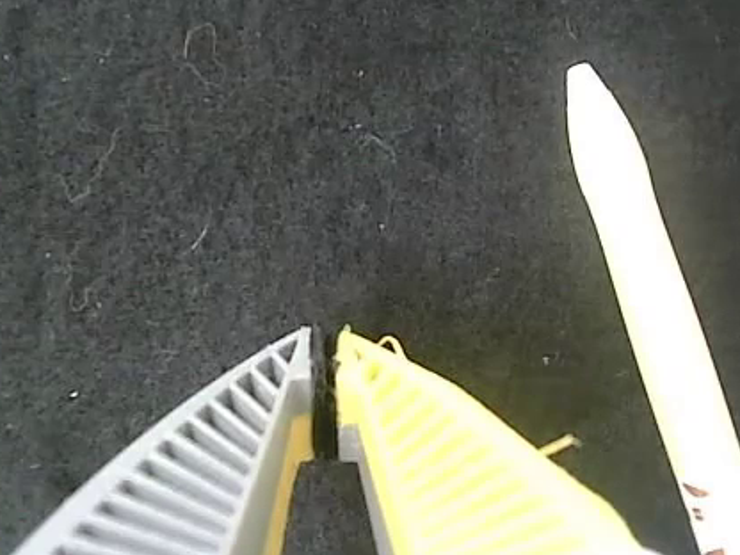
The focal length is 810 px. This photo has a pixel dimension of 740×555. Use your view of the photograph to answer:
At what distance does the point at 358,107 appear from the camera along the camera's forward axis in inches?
6.87

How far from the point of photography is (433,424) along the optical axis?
11.0 centimetres

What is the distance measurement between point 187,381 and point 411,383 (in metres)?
0.071

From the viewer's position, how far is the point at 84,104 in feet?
0.593

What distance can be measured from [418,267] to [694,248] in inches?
2.26

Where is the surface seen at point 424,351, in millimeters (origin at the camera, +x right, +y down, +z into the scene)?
(11, 15, 171)

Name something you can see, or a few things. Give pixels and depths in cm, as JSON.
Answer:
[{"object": "cream pen", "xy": [660, 313], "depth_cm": 15.2}]

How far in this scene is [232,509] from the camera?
3.69 inches

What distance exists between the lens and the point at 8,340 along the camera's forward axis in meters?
0.180

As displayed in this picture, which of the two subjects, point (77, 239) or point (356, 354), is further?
point (77, 239)

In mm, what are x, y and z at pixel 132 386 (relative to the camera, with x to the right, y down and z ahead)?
(-50, 23, 177)

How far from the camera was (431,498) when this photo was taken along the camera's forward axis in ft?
0.315

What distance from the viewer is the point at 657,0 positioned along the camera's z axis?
0.168 m

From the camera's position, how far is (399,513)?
0.310 feet

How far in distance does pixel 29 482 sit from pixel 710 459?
137 millimetres

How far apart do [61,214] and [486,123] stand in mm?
95
